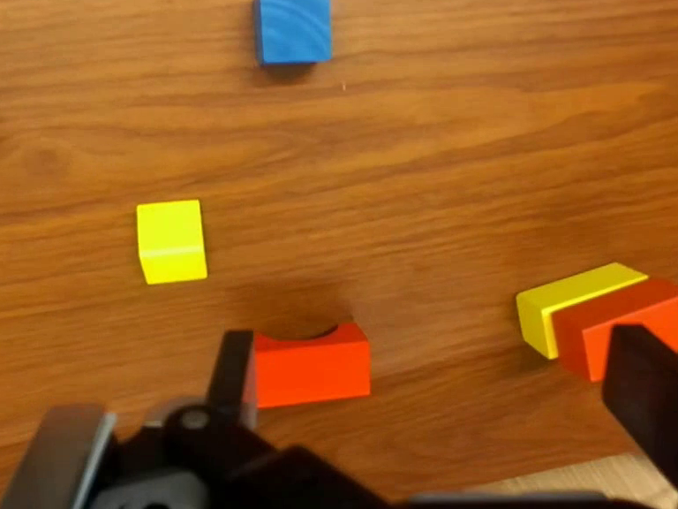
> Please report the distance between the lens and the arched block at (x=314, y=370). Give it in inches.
12.5
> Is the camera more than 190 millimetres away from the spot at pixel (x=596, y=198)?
yes
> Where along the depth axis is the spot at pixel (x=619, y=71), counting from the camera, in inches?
13.6
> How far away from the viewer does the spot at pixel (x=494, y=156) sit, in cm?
34.3
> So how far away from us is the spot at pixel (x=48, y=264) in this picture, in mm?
307
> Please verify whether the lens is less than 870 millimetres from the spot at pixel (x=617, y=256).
yes
